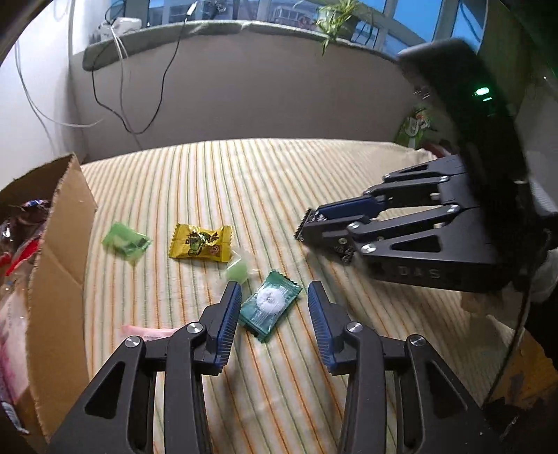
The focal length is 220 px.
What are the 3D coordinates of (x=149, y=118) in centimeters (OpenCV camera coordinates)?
(-33.7, -30.4, 44.6)

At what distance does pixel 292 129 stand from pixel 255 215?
551 mm

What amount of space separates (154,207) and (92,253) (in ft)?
0.24

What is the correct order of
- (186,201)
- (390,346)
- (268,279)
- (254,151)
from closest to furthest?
1. (390,346)
2. (268,279)
3. (186,201)
4. (254,151)

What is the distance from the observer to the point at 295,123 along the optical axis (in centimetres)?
61.7

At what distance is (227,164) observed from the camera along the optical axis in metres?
0.23

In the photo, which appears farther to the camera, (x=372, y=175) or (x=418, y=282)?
(x=372, y=175)

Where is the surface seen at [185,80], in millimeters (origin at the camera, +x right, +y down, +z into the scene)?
(-225, -381, 408)

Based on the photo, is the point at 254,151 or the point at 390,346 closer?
the point at 390,346

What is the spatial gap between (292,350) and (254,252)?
0.253 feet

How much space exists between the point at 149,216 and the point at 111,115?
48.7cm

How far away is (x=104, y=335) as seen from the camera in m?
0.10

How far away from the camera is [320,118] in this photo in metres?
0.63

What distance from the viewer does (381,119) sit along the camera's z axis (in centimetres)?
69.0

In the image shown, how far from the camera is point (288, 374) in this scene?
0.11m

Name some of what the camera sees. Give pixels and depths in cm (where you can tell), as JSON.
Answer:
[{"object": "yellow candy", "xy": [200, 242], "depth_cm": 14.8}, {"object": "light green wrapper", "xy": [126, 240], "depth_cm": 14.3}, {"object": "green packet", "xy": [414, 126], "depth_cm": 67.8}, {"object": "white ring", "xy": [270, 305]}, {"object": "clear-wrapped green candy", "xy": [237, 270]}, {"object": "pink wrapper", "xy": [150, 331], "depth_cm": 10.8}]

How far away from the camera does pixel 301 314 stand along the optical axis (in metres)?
0.14

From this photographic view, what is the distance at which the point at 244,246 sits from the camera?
16.4 centimetres
